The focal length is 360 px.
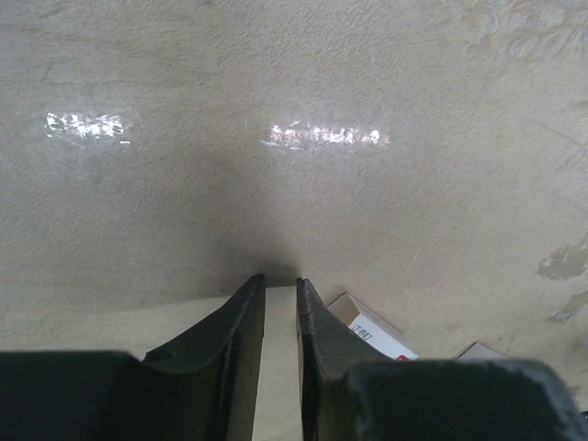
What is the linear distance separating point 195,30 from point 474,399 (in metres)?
0.105

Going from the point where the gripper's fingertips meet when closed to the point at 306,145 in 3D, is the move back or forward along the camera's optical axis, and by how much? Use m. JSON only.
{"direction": "back", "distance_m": 0.025}

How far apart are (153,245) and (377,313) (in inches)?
4.37

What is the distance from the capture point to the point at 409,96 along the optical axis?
12.3 centimetres

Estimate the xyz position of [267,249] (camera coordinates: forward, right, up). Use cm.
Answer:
(14.2, -1.3, -1.0)

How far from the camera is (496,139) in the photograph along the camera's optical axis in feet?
0.462

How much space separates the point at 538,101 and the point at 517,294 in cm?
11.3

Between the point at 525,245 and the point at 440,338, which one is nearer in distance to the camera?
the point at 525,245

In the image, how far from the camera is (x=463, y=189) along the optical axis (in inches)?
5.91

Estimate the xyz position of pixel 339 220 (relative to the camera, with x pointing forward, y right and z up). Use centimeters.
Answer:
(14.3, 1.6, 0.1)

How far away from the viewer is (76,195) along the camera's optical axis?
11.3 centimetres

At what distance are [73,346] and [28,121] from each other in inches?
3.66

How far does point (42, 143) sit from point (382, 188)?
114 mm

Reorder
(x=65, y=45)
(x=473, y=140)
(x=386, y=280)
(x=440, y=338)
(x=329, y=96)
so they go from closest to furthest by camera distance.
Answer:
(x=65, y=45), (x=329, y=96), (x=473, y=140), (x=386, y=280), (x=440, y=338)

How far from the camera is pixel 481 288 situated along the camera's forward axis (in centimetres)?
19.0

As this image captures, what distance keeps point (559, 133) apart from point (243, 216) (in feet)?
0.440

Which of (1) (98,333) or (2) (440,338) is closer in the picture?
(1) (98,333)

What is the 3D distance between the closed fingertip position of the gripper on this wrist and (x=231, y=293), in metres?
0.021

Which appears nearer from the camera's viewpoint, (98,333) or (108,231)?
(108,231)

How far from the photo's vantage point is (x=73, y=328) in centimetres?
14.0

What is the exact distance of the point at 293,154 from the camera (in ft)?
0.406

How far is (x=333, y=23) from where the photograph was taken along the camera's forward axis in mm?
105

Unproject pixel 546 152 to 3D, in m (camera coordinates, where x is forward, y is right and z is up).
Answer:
(0.150, 0.105, 0.030)

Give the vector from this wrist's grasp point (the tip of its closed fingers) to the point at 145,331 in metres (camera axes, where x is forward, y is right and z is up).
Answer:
(0.002, -0.057, -0.021)

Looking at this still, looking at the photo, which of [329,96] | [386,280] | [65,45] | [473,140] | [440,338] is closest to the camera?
[65,45]

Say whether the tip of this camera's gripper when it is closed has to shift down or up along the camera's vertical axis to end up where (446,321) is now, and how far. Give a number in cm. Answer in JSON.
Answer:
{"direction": "down", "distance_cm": 3.0}

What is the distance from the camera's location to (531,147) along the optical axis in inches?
5.80
